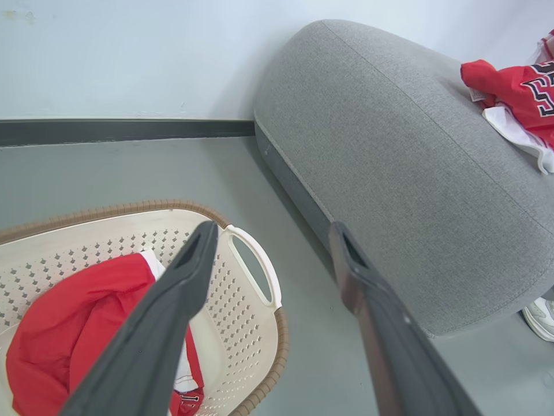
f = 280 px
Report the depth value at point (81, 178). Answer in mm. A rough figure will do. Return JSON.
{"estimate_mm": 436}

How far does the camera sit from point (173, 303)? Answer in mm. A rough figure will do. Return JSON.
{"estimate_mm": 70}

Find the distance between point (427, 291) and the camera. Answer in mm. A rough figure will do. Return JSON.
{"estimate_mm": 377}

